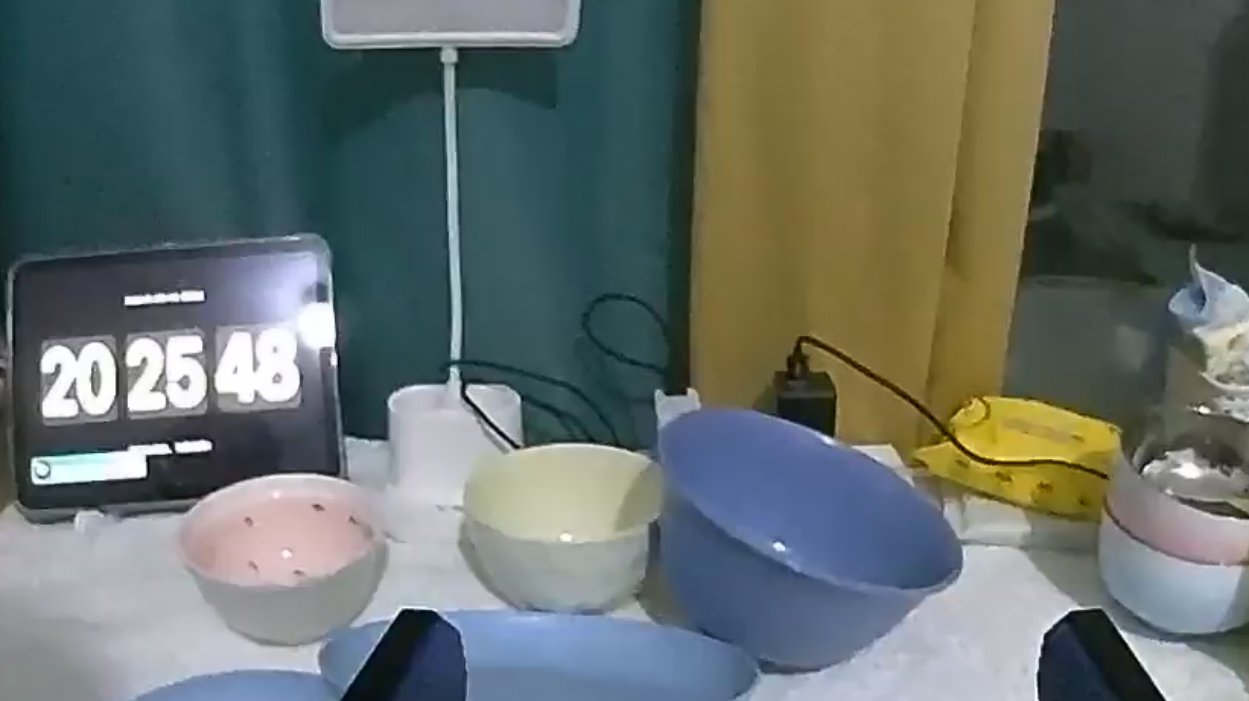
Query: Would you mind estimating how wide the large blue bowl located at (756, 481) is in inches? Roughly is fine. Leave out the unit.
Result: 5
Query: What's the straight distance from the pink-lined bowl located at (274, 551) over to the blue plate located at (562, 694) in inches? Roughly is fine. Leave out the unit.
Result: 8
Query: Which has the larger distance to the camera, the blue plate located at (562, 694) or the cream bowl located at (552, 516)?
Result: cream bowl
